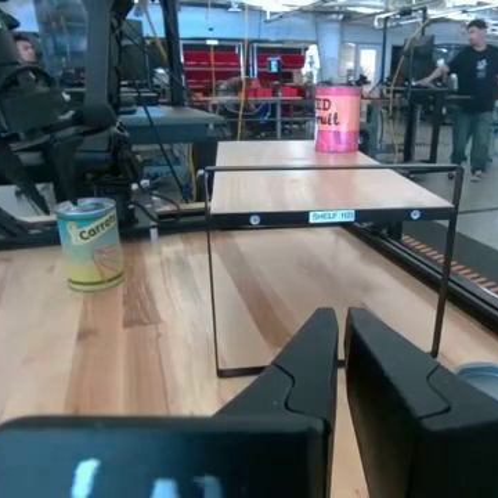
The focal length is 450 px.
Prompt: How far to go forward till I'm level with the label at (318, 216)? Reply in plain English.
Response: Looking down the gripper's axis, the fingertips are behind the label at (318, 216) by 0.241 m.

